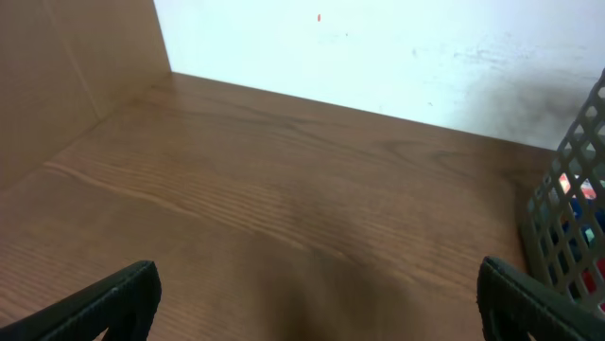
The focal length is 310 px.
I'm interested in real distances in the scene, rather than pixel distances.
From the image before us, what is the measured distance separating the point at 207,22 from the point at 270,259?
505 mm

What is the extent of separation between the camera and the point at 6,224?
1.339 ft

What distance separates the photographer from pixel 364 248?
0.40 m

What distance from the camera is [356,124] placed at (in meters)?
0.61

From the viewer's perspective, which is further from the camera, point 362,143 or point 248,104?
point 248,104

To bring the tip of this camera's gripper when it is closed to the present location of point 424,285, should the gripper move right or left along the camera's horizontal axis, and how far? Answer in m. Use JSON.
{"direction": "right", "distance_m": 0.146}

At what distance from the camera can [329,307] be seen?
34.5 centimetres

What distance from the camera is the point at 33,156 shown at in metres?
0.48

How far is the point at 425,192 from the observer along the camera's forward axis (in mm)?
481

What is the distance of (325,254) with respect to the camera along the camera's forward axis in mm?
394

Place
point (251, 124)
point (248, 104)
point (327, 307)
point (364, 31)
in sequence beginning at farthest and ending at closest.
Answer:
point (248, 104) → point (251, 124) → point (364, 31) → point (327, 307)

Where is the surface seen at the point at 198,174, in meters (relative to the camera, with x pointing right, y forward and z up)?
(-0.169, 0.489, -0.006)

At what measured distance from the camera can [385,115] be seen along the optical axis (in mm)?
634

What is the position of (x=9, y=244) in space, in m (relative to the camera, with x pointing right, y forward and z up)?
(-0.375, 0.386, -0.094)

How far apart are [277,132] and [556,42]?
1.537 feet

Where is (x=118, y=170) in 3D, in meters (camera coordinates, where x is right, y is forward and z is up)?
(-0.299, 0.489, 0.000)

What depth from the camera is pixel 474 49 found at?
1.665 ft

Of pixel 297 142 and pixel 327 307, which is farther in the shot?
pixel 297 142

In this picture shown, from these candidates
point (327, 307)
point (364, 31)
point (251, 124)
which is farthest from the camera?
point (251, 124)

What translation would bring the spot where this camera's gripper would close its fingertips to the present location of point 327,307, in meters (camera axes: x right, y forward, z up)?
(0.026, 0.250, -0.120)

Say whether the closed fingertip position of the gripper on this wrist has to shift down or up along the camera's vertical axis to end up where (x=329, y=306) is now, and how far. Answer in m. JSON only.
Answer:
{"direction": "down", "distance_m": 0.119}

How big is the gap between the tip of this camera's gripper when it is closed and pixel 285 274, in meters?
0.29

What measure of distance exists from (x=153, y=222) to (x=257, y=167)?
17.4cm

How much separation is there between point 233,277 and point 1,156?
1.268 ft

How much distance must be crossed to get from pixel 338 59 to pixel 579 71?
0.39m

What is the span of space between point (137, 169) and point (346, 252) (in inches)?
13.95

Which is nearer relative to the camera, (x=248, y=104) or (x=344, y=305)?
(x=344, y=305)
